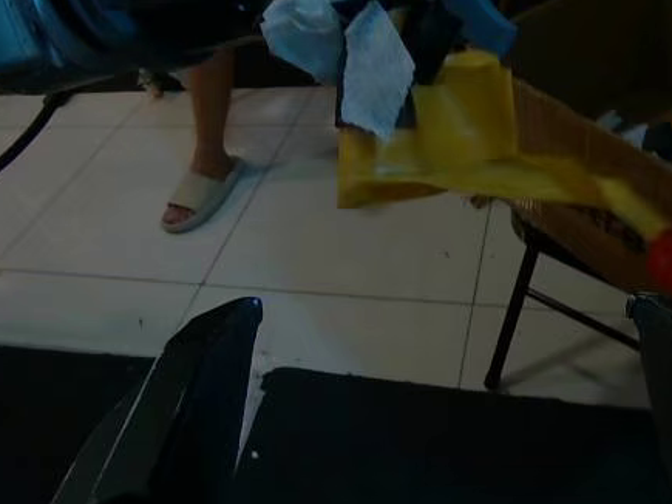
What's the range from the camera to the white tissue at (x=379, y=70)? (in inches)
5.4 in.
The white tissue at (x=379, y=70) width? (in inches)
0.6 in.
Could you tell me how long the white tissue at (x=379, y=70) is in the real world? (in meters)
0.026 m.
